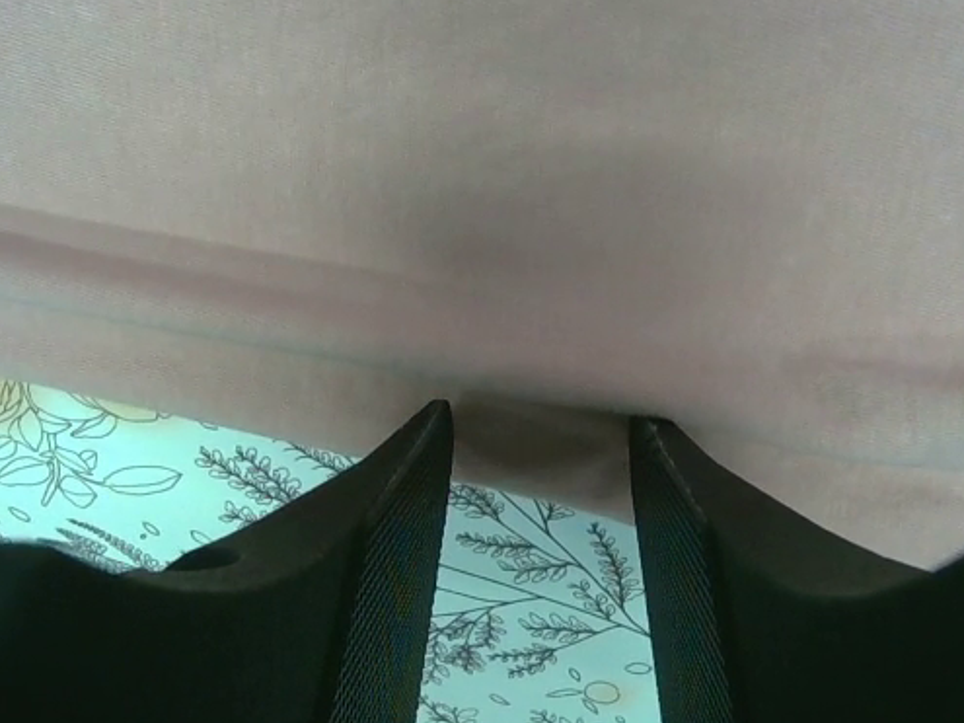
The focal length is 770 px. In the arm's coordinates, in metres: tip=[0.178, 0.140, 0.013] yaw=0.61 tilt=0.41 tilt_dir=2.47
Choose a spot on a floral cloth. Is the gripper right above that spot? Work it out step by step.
Floral cloth: at (538, 667)
Where the gripper would land: (540, 413)
Gap right in the picture ≈ -0.001 m
Gap up in the picture ≈ -0.080 m
Picture right, in the arm's axes = (cos(yaw), sin(yaw)) = (cos(0.61), sin(0.61)) = (0.820, 0.573)
Picture up, in the arm's axes = (-sin(yaw), cos(yaw)) = (-0.573, 0.820)
Move = gap right × picture right + gap up × picture up = -0.001 × (0.820, 0.573) + (-0.080) × (-0.573, 0.820) = (0.045, -0.066) m
Target = tip + move = (0.178, 0.140) + (0.045, -0.066) = (0.223, 0.074) m
Length of the move = √(0.045² + (-0.066)²) = 0.080 m
Lined up (within 0.02 m)? 0.080 ≥ 0.02, so no
